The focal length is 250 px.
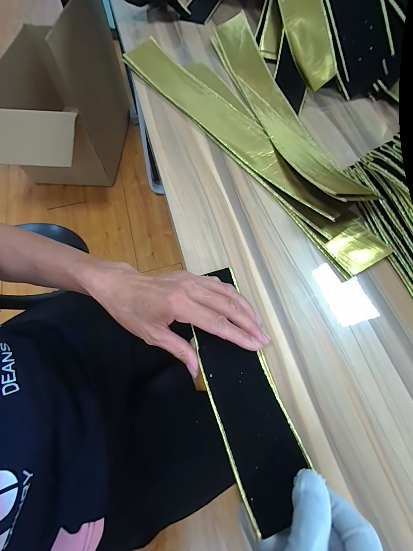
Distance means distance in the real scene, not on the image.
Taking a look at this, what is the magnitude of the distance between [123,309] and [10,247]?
0.573 feet

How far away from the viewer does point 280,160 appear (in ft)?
1.126

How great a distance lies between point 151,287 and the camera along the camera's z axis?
9.08 inches

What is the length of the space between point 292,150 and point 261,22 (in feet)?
0.939

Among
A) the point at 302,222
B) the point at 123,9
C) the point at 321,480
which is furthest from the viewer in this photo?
the point at 123,9

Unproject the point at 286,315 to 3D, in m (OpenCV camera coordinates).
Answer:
(0.085, 0.043, 0.267)

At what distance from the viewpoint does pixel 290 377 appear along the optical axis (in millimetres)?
238

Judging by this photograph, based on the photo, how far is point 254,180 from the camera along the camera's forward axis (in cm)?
33.9

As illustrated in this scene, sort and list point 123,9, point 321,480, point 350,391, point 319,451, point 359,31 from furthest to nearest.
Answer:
point 123,9 → point 359,31 → point 350,391 → point 319,451 → point 321,480

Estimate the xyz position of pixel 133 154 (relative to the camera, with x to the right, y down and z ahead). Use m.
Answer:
(-0.426, -0.707, 1.471)

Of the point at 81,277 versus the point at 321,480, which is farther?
the point at 81,277

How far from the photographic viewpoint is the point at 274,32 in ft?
1.433

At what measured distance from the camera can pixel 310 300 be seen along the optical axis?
27.5 centimetres

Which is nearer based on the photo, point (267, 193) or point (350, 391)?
point (350, 391)

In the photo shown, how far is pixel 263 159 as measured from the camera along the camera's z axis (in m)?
0.348

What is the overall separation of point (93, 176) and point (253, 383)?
132.9 centimetres

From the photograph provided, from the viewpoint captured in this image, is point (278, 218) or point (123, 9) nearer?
point (278, 218)

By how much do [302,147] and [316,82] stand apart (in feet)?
0.363

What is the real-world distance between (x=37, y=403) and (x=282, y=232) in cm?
32.4

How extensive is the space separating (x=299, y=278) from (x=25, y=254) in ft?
1.026

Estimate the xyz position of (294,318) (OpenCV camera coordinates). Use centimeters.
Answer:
(9.4, 4.6, 26.6)

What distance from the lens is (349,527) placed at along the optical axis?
0.166 metres

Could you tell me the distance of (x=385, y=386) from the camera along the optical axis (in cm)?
24.4
